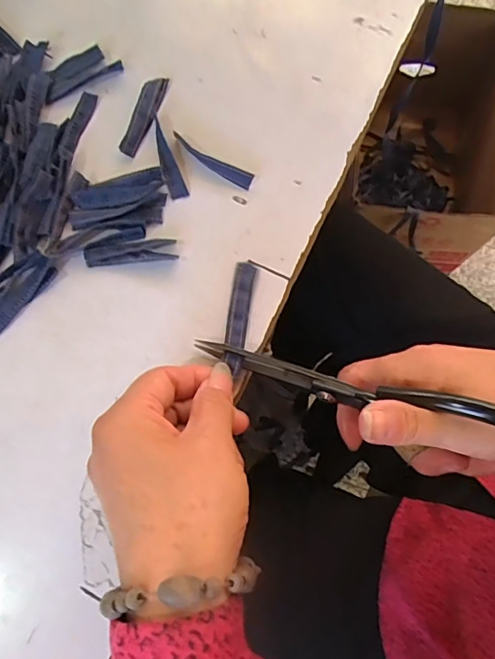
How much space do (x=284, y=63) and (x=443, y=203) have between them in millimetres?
871

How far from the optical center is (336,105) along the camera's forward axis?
32.7 cm

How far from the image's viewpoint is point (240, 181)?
1.015 feet

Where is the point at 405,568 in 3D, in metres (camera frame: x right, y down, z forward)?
(0.129, 0.195, 0.405)

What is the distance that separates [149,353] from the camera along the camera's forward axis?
0.29 metres

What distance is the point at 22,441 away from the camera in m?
0.28

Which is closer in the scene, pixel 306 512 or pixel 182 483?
pixel 182 483

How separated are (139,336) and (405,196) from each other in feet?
3.01

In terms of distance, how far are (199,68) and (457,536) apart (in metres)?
0.40

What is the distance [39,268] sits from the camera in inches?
11.71

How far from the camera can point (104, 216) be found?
0.996 ft

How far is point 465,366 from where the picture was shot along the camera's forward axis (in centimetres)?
24.7

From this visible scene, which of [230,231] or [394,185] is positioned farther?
[394,185]

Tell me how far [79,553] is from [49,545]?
0.02m

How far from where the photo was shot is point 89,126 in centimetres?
32.3

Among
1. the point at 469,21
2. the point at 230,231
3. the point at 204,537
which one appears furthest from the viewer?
the point at 469,21

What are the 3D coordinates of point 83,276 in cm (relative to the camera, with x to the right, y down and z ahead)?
(-9.8, -3.2, 29.7)

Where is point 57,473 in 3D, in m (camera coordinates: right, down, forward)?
(-0.104, 0.080, 0.273)

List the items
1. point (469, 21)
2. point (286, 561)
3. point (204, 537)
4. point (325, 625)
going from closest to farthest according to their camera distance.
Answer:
point (204, 537) < point (325, 625) < point (286, 561) < point (469, 21)

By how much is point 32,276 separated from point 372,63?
26.0cm

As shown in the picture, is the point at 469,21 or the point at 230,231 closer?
the point at 230,231

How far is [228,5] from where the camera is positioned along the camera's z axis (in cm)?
34.6

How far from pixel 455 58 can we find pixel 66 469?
116.3 cm
